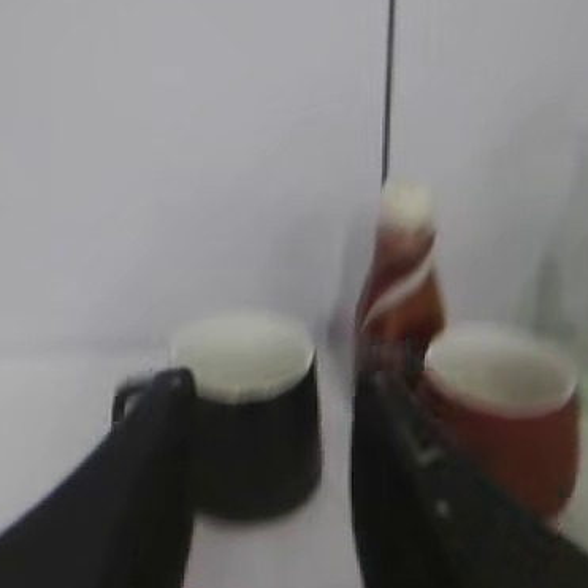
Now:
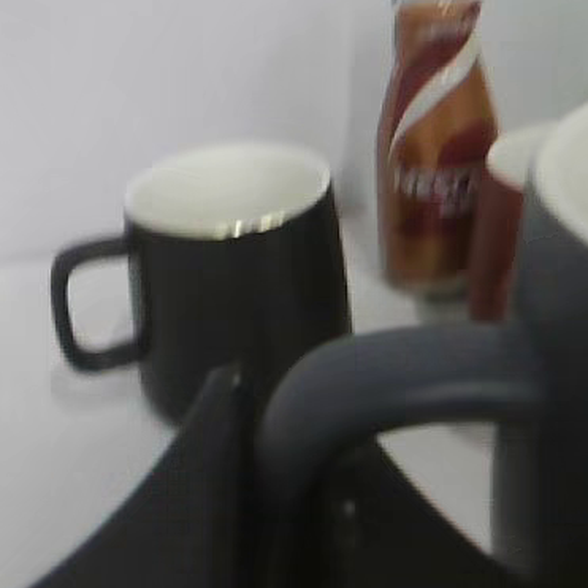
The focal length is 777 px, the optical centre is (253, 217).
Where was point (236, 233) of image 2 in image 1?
[244, 401]
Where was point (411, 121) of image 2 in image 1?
[379, 308]
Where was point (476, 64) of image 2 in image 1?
[430, 275]
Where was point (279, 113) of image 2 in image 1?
[291, 267]
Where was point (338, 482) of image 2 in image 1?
on the gripper
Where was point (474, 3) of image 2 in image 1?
[430, 236]
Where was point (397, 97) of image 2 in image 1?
[370, 290]
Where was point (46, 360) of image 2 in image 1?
hidden
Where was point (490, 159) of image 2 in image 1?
[424, 357]
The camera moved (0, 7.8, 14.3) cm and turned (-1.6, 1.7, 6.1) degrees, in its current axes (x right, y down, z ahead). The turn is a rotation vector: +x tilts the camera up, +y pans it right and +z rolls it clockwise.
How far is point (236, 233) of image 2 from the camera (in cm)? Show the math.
Match in image 1: (244, 401)
Lens distortion: small
Without the rotation = (244, 401) rotated by (1.6, -1.7, -6.1) degrees = (239, 379)
Shift in y = 379 − 233 = 146 px
Pixels from centre = 379 − 217 = 162 px
Depth = (focal length × move down − pixels from centre × move ahead) ÷ shift = (777 × 7.8 − 162 × 14.3) ÷ 146 = (6060.6 − 2316.6) ÷ 146 = 3744 ÷ 146 = 25.6 cm
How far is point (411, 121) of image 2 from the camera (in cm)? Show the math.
Match in image 1: (379, 308)
Lens distortion: small
Without the rotation = (379, 308) rotated by (1.6, -1.7, -6.1) degrees = (363, 273)
Shift in y = 273 − 121 = 152 px
Pixels from centre = 273 − 217 = 56 px
Depth = (focal length × move down − pixels from centre × move ahead) ÷ shift = (777 × 7.8 − 56 × 14.3) ÷ 152 = (6060.6 − 800.8) ÷ 152 = 5259.8 ÷ 152 = 34.6 cm
